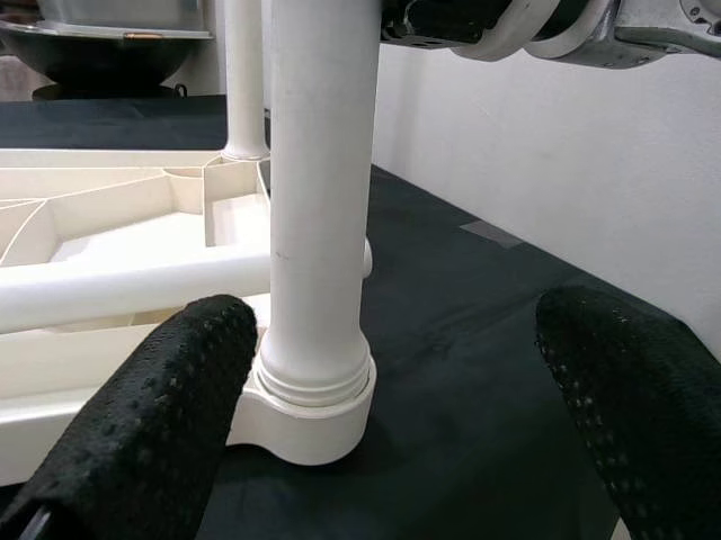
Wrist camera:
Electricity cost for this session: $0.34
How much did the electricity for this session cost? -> $0.34
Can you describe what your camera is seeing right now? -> A white plastic rack with upright tubes stands on a black surface beside a white wall, with two dark, textured gripper fingers in the foreground and part of a robot arm at the top.
How far does the point located at (303, 404) lie from the point of view of this shot, in m? Digits only. -> 0.201
How far is point (127, 368) from where the picture was taken, in m? Digits only. -> 0.067
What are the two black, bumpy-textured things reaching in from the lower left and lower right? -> My gripper's fingers
